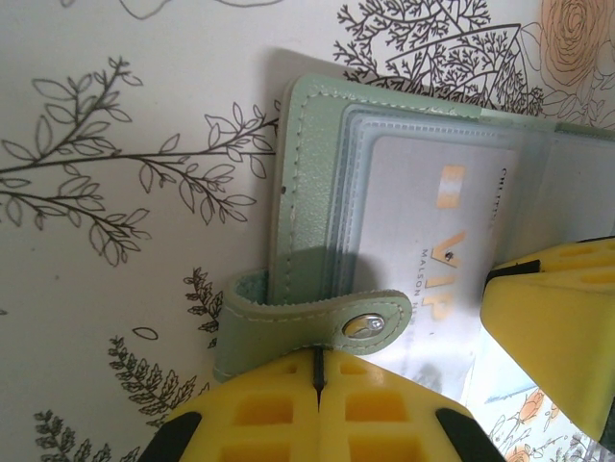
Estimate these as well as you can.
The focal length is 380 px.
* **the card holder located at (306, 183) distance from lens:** 79 mm
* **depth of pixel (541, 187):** 121 mm
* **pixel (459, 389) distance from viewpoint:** 131 mm
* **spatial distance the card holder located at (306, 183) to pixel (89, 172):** 40 mm
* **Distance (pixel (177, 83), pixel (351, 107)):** 35 mm
